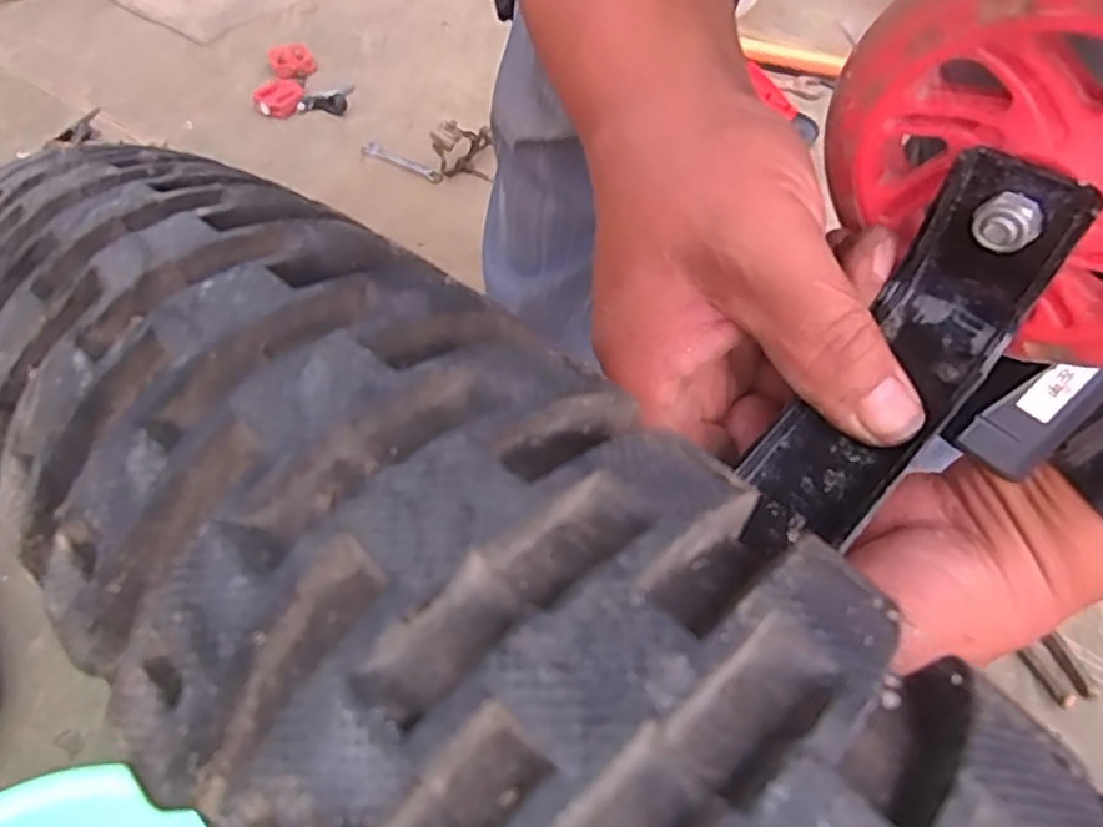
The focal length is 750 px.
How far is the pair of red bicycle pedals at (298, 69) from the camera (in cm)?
131.0
